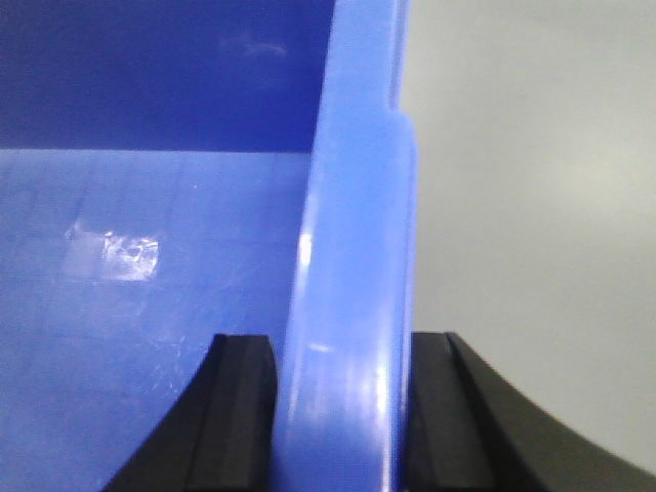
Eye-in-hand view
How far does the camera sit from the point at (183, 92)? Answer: Somewhere near 22.1 centimetres.
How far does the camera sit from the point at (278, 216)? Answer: Somewhere near 30.5 centimetres.
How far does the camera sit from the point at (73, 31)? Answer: Somewhere near 22.3 centimetres.
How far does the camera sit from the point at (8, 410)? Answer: Somewhere near 26.3 centimetres.
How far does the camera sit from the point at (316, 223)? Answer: Somewhere near 9.4 centimetres.
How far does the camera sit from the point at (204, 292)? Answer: Somewhere near 28.5 centimetres.
